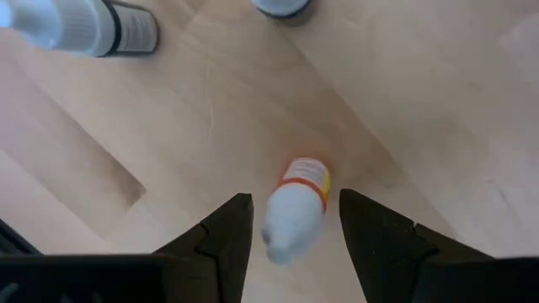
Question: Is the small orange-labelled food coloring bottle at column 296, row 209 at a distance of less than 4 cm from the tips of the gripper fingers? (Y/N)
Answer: Y.

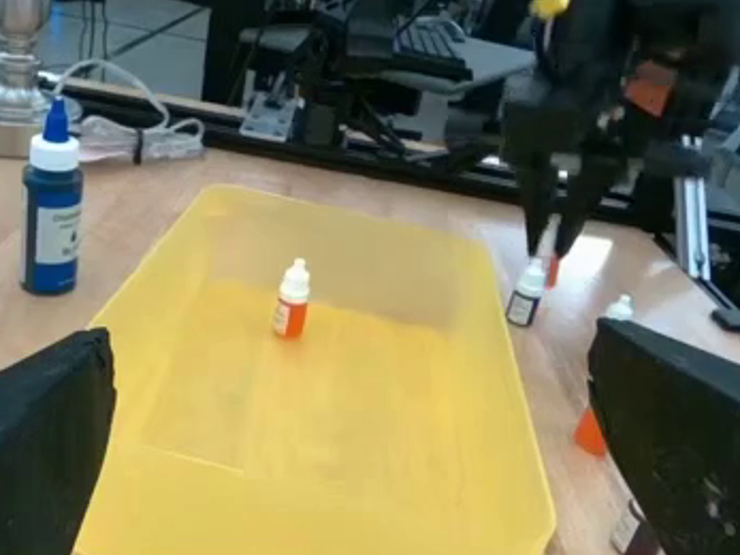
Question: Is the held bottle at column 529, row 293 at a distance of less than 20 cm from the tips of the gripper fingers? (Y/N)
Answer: N.

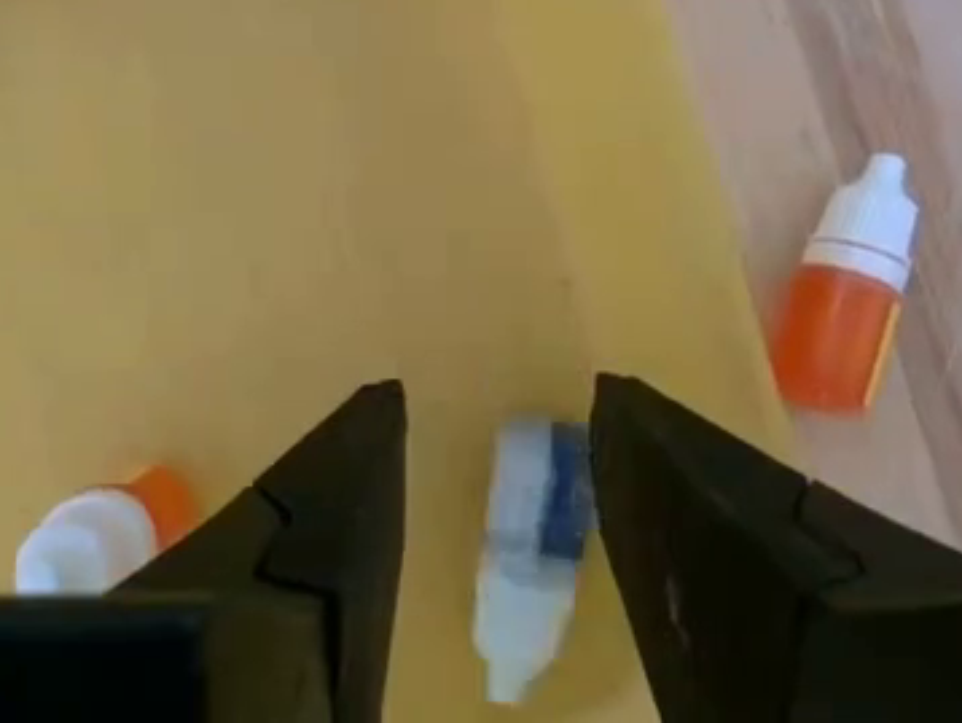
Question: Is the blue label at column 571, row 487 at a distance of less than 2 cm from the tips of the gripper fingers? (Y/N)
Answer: N.

